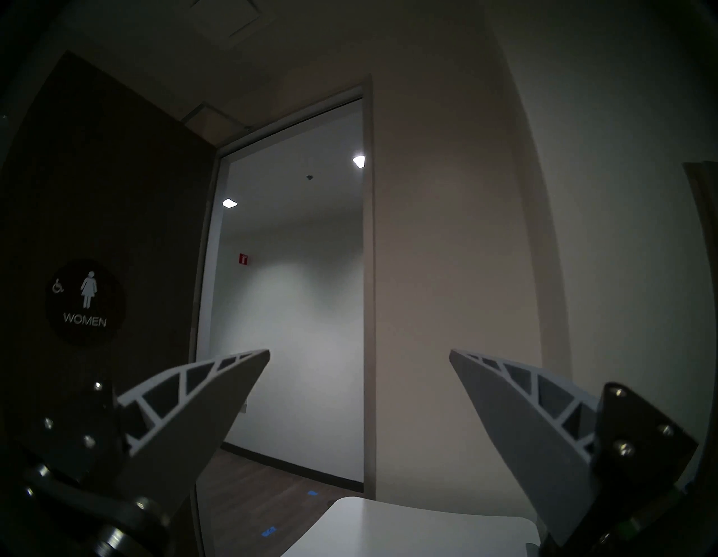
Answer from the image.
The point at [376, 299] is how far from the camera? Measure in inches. About 32 inches.
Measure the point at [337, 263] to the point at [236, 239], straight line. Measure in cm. About 163 centimeters.
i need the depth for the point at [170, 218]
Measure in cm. About 112 centimeters.
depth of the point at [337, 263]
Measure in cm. About 277 centimeters.
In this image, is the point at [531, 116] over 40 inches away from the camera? No.
